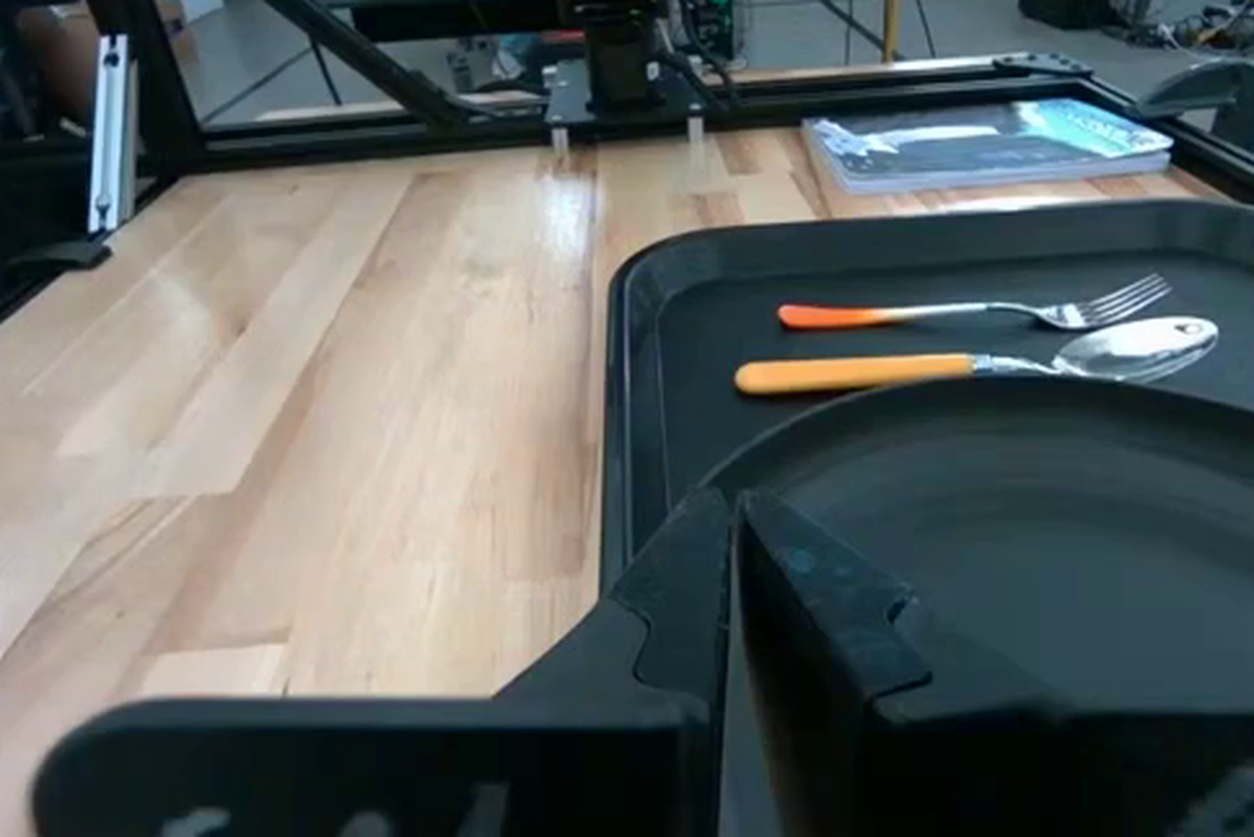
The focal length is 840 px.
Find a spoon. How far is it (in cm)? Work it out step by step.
Location: (1146, 348)
Edge pixels: (753, 393), (1214, 343)
Span in the image = sqrt((1214 - 753)**2 + (393 - 343)**2) = 464 px
Real span ~ 21.2 cm
Distance = focal length * real span / span in the image = 840 * 21.2 / 464 = 38.4 cm
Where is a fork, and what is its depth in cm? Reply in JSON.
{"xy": [1094, 314], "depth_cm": 40.6}
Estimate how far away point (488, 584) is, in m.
0.284
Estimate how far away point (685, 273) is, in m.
0.449
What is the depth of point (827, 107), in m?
0.680
